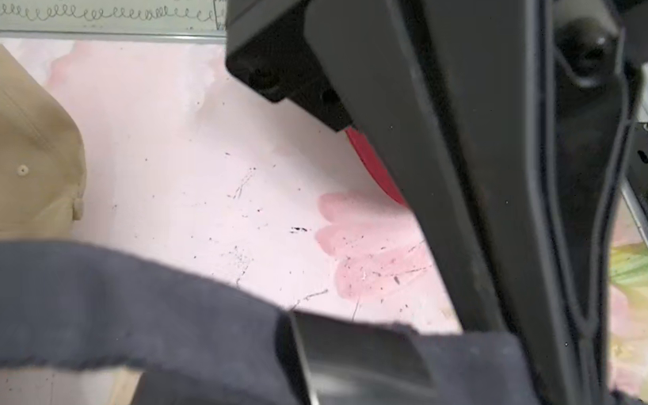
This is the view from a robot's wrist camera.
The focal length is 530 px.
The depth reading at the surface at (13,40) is 58.6 centimeters.
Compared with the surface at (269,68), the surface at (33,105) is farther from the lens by 28.8 centimeters.
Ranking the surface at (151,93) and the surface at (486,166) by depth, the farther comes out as the surface at (151,93).
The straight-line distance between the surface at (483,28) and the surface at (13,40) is 64.5 centimeters.
